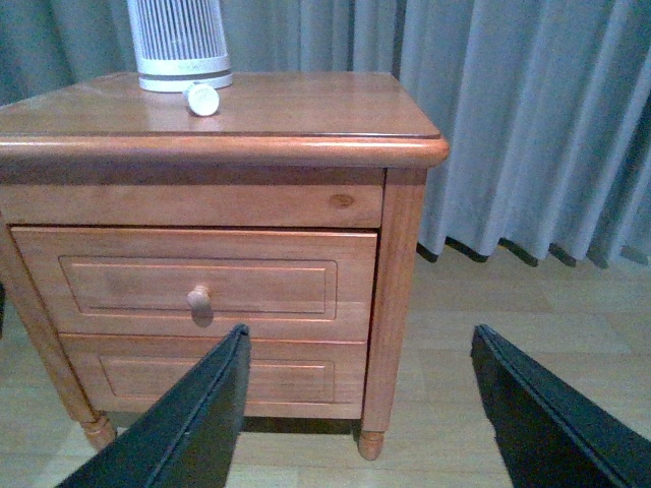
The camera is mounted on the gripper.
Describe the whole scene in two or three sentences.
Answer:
A brown wooden cabinet with short turned feet and a round knob on its front stands on a pale wood-look floor. On its top are a white object with vertical ribs and a small white rounded piece, and a blue-grey curtain hangs behind it. Two dark gripper fingers reach in from the bottom of the view, with nothing held between them.
Which is closer: the spot at pixel 105,455, the point at 201,99?
Answer:
spot at pixel 105,455
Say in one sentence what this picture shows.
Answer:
A brown wooden cabinet with a small white object and a white ribbed object on top stands in front of a blue-grey curtain, with two dark gripper fingers in the foreground.
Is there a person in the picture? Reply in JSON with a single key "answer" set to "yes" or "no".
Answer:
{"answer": "no"}
How much distance separates the camera from the spot at pixel 172,423? Measure in metres.
Answer:
0.073
How long would a straight line from the spot at pixel 233,299 to the point at 201,99 be? Measure in metres.
Answer:
0.228
